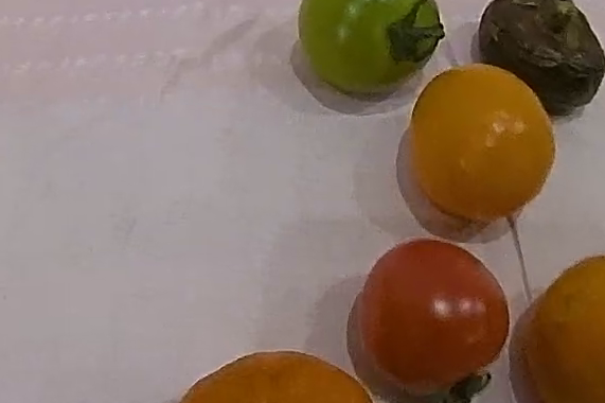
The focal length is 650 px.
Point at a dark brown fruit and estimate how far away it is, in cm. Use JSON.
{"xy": [541, 38], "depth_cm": 16.5}
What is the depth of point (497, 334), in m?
0.13
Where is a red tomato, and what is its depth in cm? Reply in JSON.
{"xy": [429, 311], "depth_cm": 12.3}
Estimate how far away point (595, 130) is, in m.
0.18
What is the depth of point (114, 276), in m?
0.15
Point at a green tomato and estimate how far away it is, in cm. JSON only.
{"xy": [371, 29], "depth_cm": 15.1}
